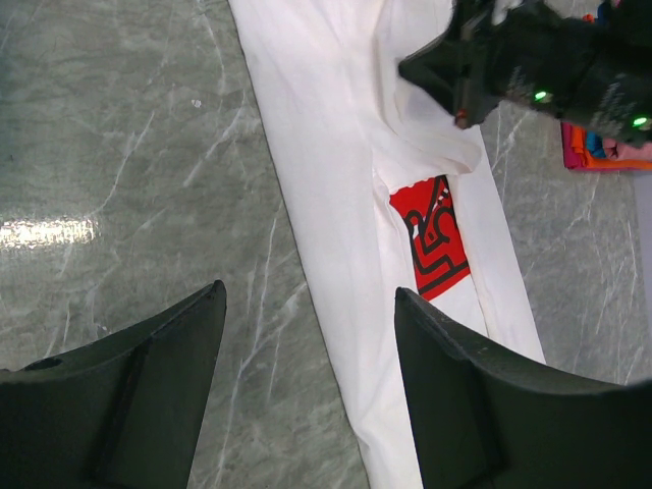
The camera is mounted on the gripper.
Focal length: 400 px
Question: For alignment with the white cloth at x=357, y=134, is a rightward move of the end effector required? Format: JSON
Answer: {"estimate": true}

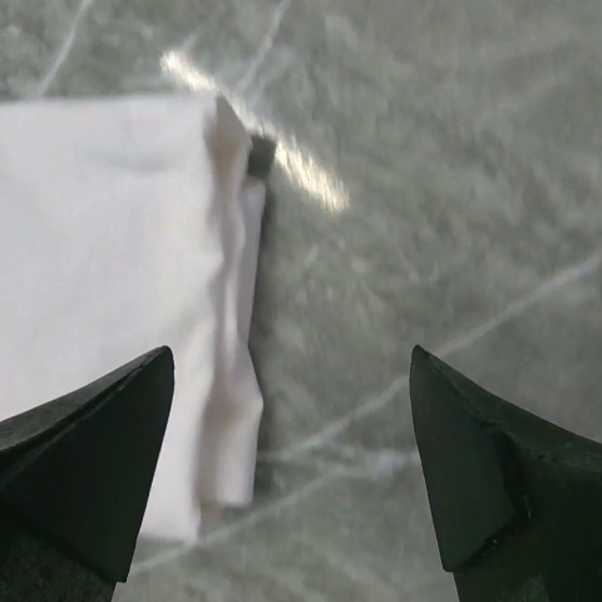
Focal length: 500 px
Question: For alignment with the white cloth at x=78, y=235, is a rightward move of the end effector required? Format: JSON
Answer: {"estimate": false}

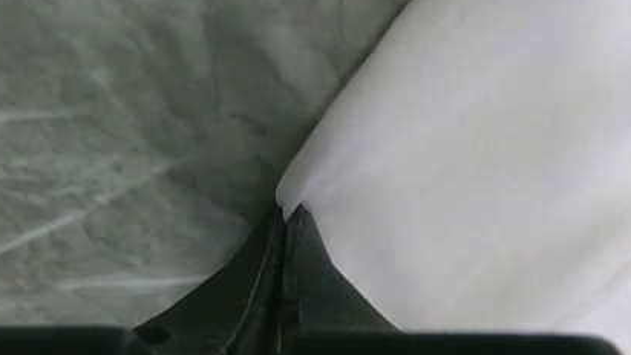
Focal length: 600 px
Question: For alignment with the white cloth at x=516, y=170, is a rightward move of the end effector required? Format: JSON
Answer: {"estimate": true}

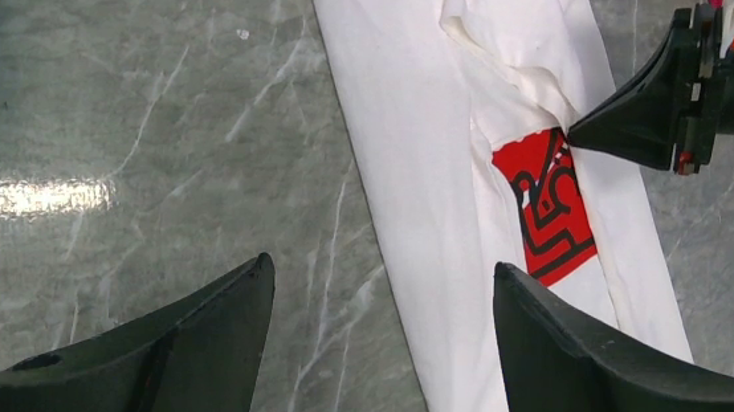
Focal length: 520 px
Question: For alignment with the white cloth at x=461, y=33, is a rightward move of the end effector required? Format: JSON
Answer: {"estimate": true}

